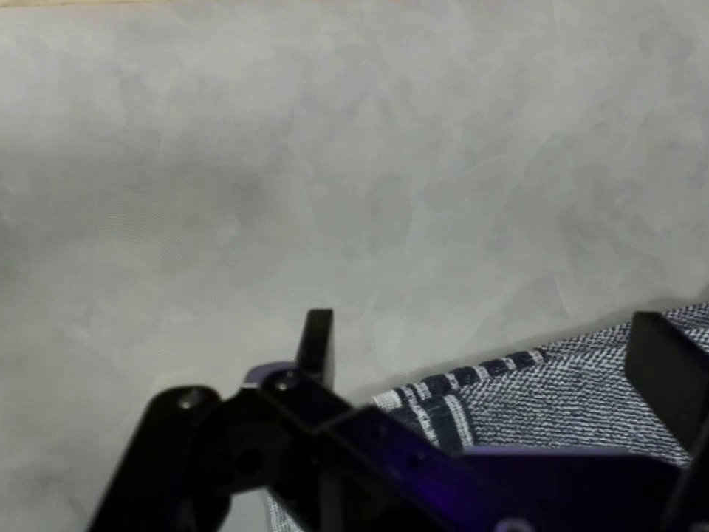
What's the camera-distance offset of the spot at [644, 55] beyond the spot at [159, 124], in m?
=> ~0.077 m
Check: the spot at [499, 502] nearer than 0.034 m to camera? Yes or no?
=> no
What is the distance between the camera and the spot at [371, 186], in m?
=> ~0.320 m
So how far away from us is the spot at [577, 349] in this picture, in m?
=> ~0.331 m
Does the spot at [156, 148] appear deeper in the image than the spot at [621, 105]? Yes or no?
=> no
